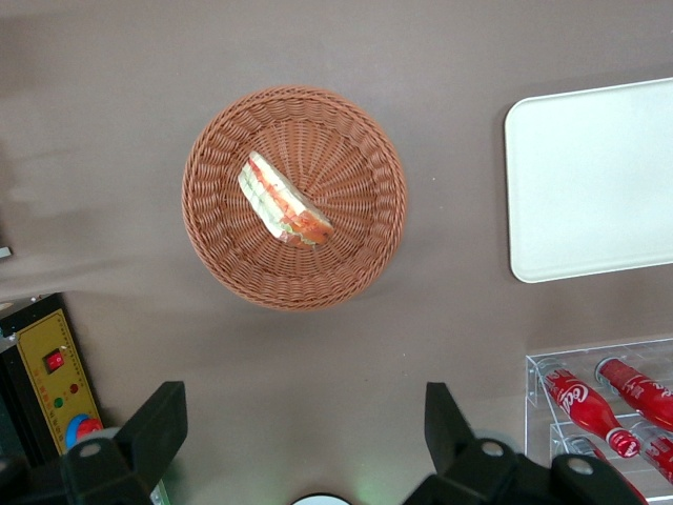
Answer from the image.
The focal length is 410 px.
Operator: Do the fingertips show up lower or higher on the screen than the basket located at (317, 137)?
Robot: lower
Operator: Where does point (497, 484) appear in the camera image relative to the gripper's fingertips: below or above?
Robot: below
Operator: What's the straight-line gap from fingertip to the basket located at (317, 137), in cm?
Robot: 44.7 cm
